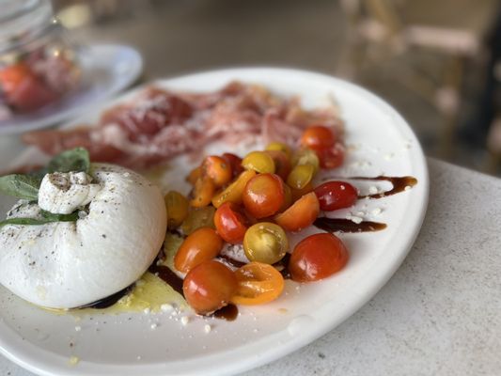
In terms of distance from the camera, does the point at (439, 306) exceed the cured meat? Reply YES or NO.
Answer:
NO
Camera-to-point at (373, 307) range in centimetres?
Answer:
Seen from the camera, the point at (373, 307) lies at a depth of 35.9 cm.
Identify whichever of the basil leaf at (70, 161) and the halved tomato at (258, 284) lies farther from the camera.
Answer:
Of the two, the basil leaf at (70, 161) and the halved tomato at (258, 284), the farther is the basil leaf.
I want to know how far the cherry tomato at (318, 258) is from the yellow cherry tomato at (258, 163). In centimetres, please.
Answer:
The direct distance between the cherry tomato at (318, 258) and the yellow cherry tomato at (258, 163) works out to 7.0 cm.
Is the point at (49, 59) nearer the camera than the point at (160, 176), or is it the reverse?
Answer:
For the point at (49, 59) versus the point at (160, 176), closer to the camera is the point at (160, 176).
